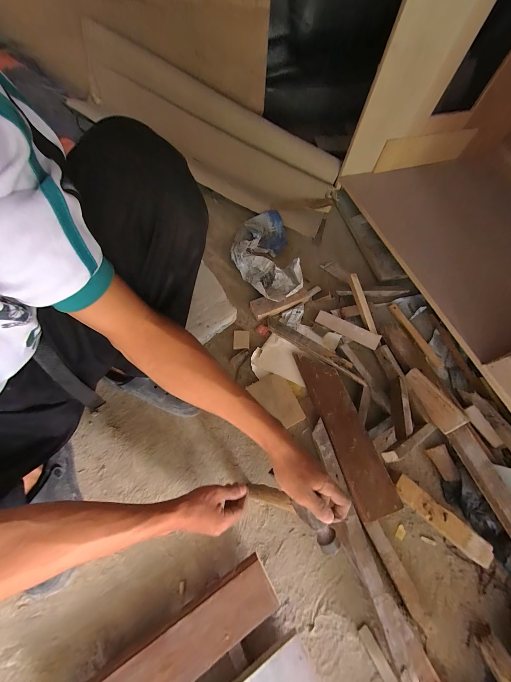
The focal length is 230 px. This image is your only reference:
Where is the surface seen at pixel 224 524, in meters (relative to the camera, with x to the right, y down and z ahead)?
(-0.052, 0.304, 0.387)

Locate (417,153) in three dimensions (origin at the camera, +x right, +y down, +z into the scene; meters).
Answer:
(0.582, -0.676, 0.841)

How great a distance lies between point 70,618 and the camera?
41.1cm

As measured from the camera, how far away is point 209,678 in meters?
0.377

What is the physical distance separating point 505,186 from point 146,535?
1.943 metres

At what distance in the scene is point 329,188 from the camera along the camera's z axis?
2.825ft

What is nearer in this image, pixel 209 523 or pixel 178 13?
pixel 209 523

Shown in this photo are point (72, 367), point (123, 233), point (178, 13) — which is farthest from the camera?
point (178, 13)

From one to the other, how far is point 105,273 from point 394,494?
0.608m

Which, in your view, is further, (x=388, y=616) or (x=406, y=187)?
(x=406, y=187)

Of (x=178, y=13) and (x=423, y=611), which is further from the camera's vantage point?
(x=178, y=13)

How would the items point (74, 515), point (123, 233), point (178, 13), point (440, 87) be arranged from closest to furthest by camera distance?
point (123, 233) < point (74, 515) < point (178, 13) < point (440, 87)

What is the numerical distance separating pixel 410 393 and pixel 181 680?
0.669m

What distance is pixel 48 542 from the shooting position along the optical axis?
10.44 inches

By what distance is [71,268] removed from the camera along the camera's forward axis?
7.70 inches

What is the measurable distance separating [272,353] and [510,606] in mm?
661

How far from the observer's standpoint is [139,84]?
74.3 cm

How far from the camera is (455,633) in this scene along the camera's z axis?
42.4 centimetres

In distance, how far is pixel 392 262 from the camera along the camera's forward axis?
749 millimetres

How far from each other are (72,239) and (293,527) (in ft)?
1.943

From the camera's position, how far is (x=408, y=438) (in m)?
0.483

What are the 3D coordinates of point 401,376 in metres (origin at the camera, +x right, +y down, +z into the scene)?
(0.361, 0.088, 0.576)

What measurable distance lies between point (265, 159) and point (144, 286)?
811mm
